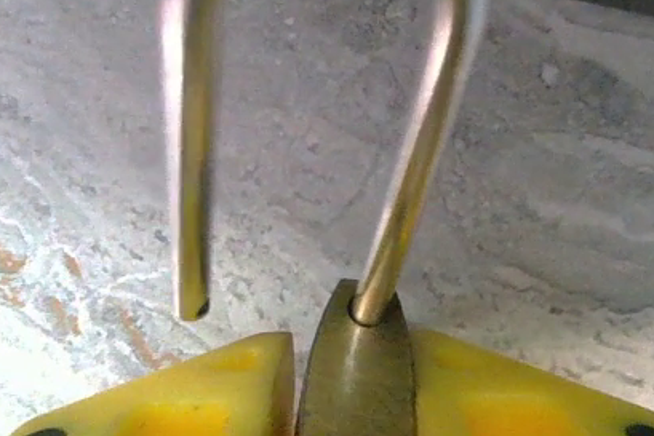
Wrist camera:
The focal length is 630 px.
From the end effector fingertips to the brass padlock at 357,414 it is 2 centimeters.
